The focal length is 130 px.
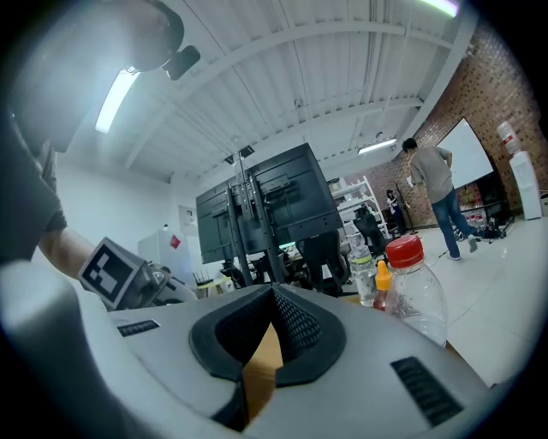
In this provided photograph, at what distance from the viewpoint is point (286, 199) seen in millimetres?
999

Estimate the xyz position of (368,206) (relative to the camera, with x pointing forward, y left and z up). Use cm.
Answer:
(382.7, -323.5, 42.4)

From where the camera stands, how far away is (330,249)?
5.131 ft

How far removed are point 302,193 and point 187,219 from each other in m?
2.559

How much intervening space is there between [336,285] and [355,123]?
3.766 meters

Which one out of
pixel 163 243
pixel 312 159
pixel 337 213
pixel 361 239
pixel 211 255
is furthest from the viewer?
pixel 361 239

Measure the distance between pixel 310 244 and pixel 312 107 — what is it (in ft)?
8.471

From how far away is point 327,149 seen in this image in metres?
3.493

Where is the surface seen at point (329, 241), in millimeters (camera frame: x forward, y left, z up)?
(1569, -710, -292)

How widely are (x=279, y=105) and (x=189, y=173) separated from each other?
99.16 inches

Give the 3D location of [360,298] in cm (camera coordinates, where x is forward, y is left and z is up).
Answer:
(34.8, -29.5, -27.2)

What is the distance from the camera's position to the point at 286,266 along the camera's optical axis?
238.3 centimetres

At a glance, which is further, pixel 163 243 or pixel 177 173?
pixel 177 173

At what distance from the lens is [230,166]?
2823mm

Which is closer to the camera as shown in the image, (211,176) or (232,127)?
(232,127)

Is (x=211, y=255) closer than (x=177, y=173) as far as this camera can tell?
Yes

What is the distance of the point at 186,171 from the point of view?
8.636 feet

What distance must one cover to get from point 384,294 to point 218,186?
1.451 meters

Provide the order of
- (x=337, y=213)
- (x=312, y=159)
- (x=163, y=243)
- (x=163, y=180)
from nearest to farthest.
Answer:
(x=337, y=213)
(x=312, y=159)
(x=163, y=243)
(x=163, y=180)

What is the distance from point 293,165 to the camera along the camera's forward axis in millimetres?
1038

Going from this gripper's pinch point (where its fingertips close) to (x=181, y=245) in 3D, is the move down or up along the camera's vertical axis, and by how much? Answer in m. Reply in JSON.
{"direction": "down", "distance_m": 0.371}

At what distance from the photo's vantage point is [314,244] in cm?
163.2

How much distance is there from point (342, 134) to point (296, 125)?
1543 millimetres

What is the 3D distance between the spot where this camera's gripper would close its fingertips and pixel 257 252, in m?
0.942

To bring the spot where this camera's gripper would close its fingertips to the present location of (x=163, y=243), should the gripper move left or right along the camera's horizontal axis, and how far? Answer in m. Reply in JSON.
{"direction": "left", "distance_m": 1.525}

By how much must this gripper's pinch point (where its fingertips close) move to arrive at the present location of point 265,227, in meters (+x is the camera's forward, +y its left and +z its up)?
(0.763, 0.048, -0.008)

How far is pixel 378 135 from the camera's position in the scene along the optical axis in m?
2.572
